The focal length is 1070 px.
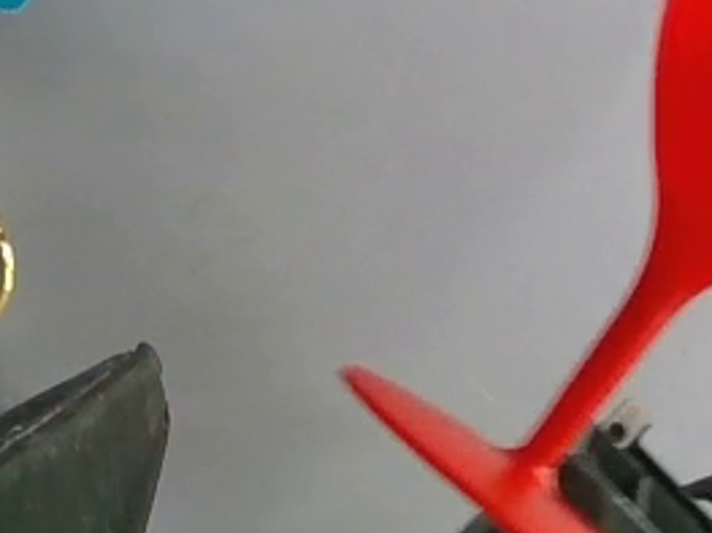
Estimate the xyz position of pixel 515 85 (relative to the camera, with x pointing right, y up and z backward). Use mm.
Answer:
(116, 130, -753)

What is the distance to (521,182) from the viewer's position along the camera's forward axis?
77.7 centimetres

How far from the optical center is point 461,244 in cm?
80.3

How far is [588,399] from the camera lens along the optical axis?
0.189 meters

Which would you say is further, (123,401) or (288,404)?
(288,404)

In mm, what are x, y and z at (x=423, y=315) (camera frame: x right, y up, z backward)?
(54, -38, -830)

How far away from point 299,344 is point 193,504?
0.183 metres

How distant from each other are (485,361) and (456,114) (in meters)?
0.198

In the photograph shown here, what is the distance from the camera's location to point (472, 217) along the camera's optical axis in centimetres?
79.4

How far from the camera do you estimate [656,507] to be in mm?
270

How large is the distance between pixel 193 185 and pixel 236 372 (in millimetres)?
158

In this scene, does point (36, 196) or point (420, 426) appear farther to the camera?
point (36, 196)

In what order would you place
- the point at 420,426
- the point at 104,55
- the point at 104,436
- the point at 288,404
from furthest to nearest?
the point at 288,404
the point at 104,55
the point at 420,426
the point at 104,436

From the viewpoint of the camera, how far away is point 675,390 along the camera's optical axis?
0.808 metres

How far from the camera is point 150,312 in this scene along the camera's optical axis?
0.870 metres

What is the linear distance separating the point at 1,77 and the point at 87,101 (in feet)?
0.220

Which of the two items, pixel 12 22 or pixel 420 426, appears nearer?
pixel 420 426

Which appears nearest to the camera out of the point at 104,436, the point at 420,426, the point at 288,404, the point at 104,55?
the point at 104,436

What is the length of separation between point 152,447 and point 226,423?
759 mm

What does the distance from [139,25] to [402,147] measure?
0.210 meters

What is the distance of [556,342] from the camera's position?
2.679 ft

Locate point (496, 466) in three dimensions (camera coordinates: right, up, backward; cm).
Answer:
(2.6, -3.6, -19.0)

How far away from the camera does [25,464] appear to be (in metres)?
0.110
